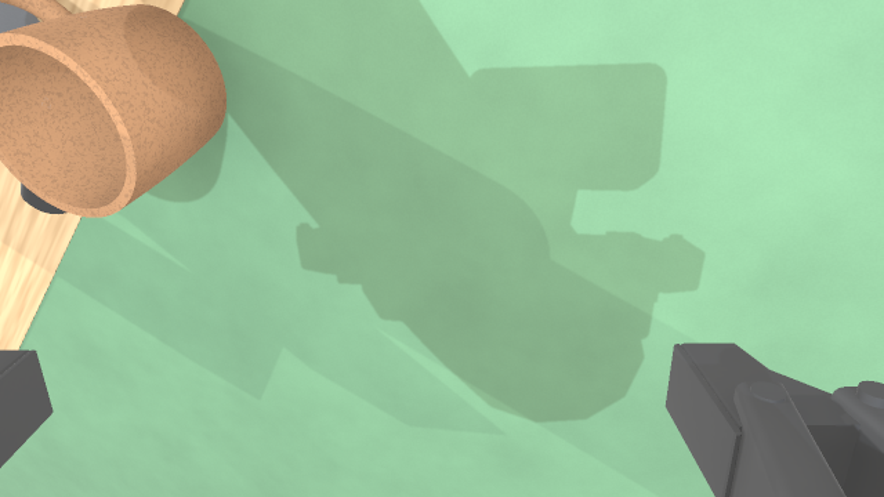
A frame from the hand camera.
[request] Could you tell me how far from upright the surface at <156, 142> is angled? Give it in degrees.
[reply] Around 1 deg.
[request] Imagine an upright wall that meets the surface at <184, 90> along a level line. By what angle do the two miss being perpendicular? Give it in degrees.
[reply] Around 86 deg.
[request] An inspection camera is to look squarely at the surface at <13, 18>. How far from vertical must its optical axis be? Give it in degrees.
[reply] Around 90 deg.
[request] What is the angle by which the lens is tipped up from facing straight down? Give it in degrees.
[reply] Around 37 deg.
